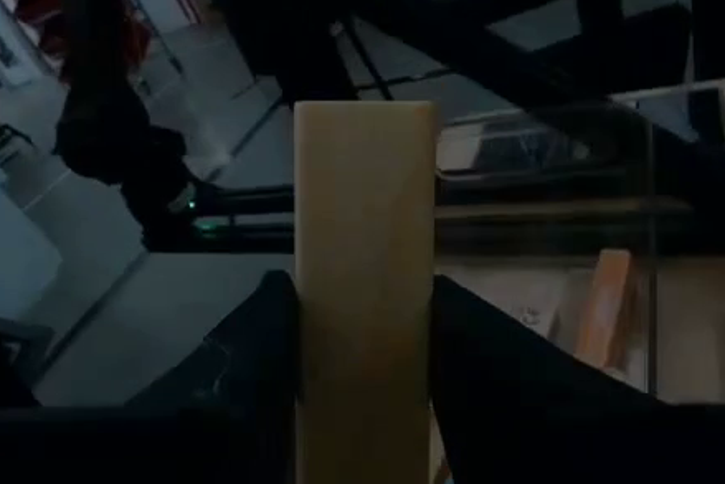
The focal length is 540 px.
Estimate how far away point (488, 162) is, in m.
0.400
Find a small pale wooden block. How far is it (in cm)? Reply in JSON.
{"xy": [362, 141], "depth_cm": 9.2}
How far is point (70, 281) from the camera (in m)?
2.384
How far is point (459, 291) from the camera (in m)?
0.096
